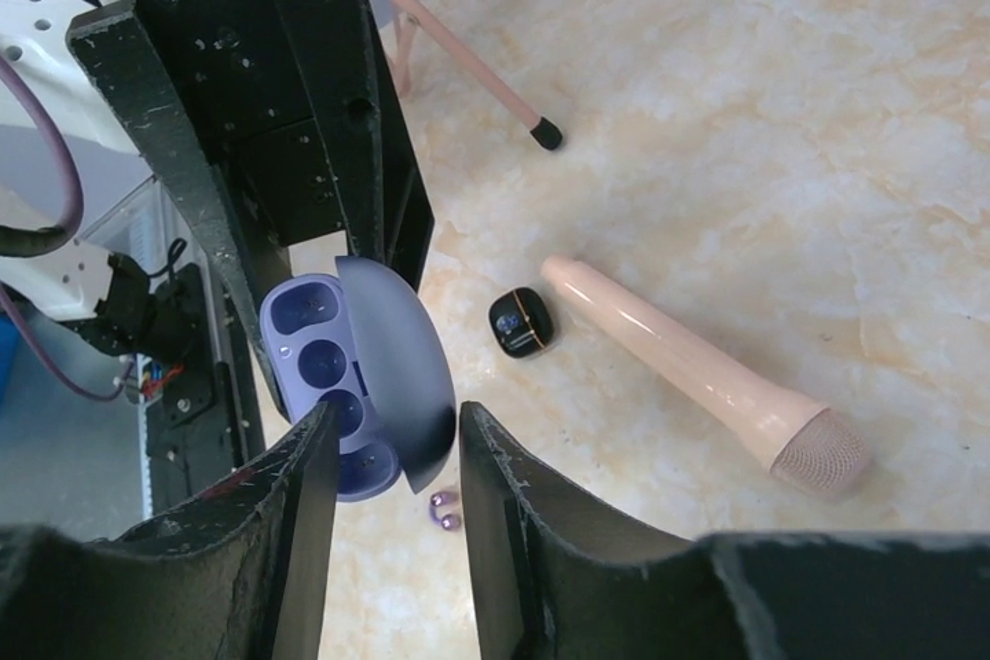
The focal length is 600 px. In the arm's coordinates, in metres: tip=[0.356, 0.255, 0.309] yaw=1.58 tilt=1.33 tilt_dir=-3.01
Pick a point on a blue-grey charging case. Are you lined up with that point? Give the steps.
Blue-grey charging case: at (348, 330)
Spot straight below the gripper: (399, 416)
Gap right in the picture ≈ -0.013 m
Gap up in the picture ≈ 0.024 m
Picture right, in the arm's axes = (cos(yaw), sin(yaw)) = (cos(1.58), sin(1.58)) = (-0.009, 1.000)
Picture up, in the arm's axes = (-sin(yaw), cos(yaw)) = (-1.000, -0.009)
Move = gap right × picture right + gap up × picture up = -0.013 × (-0.009, 1.000) + 0.024 × (-1.000, -0.009) = (-0.024, -0.013) m
Goal = tip + move = (0.356, 0.255) + (-0.024, -0.013) = (0.332, 0.242) m
Distance to move = √((-0.024)² + (-0.013)²) = 0.027 m
Lined up (within 0.02 m)? 0.027 ≥ 0.02, so no
